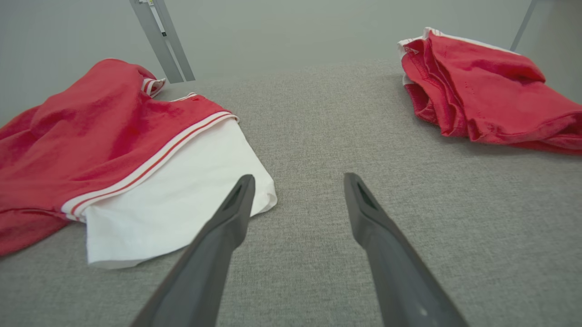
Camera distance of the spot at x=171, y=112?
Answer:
10.1 inches
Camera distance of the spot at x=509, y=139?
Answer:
6.6 inches
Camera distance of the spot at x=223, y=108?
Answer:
10.0 inches
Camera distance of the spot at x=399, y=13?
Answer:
22.8 inches
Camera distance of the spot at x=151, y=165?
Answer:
7.9 inches
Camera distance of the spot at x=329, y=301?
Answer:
4.9 inches
